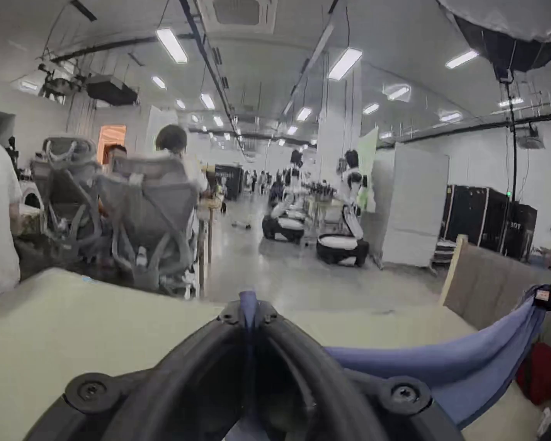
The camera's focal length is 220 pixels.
(1) Roughly how far is the spot at x=235, y=103 from the spot at x=305, y=146 in the actual scene?
A) 21.95 meters
B) 11.51 meters
C) 6.04 meters
D) 3.17 meters
Solution: D
(2) The spot at x=192, y=67 — depth?
A) 10.69 meters
B) 5.21 meters
Solution: B
(3) Can you tell how far the spot at x=235, y=103 is from the camera?
A) 41.74 meters
B) 23.56 meters
C) 13.30 meters
D) 7.51 meters
Solution: D
(4) camera to the spot at x=391, y=172 distance pls
A) 2.87 meters
B) 4.62 meters
Solution: A
